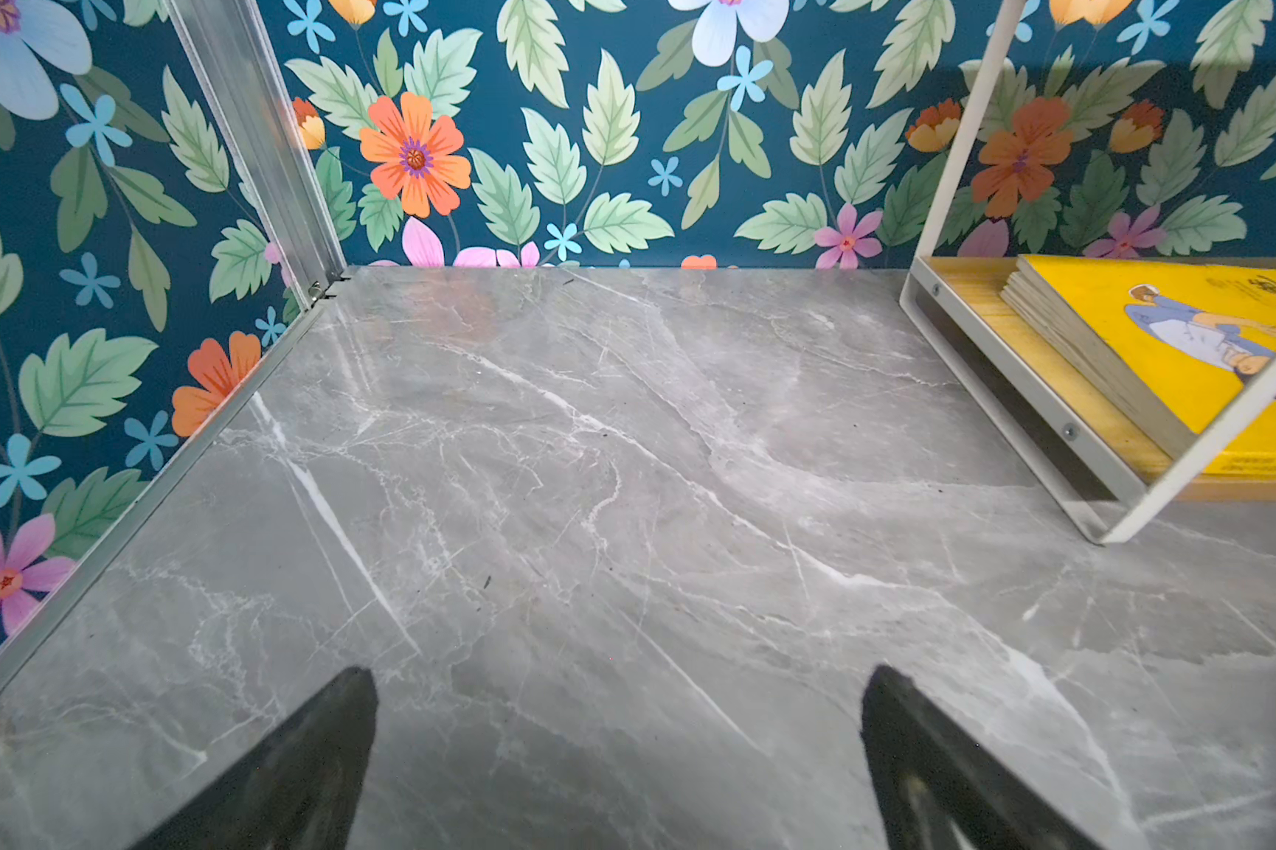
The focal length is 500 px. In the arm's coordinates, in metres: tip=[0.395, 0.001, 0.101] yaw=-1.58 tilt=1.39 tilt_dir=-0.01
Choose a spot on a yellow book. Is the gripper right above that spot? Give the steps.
Yellow book: at (1204, 350)
Going straight down, the gripper lands at: (619, 848)
Gap right in the picture ~ 0.284 m
Gap up in the picture ~ 0.158 m
Picture right, in the arm's axes = (cos(yaw), sin(yaw)) = (cos(-1.58), sin(-1.58)) = (-0.009, -1.000)
Picture up, in the arm's axes = (-sin(yaw), cos(yaw)) = (1.000, -0.009)
Move = gap right * picture right + gap up * picture up = 0.284 * (-0.009, -1.000) + 0.158 * (1.000, -0.009) = (0.155, -0.285) m
Goal = tip + move = (0.395, 0.001) + (0.155, -0.285) = (0.550, -0.284) m
Distance to move = sqrt(0.155**2 + (-0.285)**2) = 0.324 m
Lined up (within 0.02 m)? 0.324 >= 0.02, so no
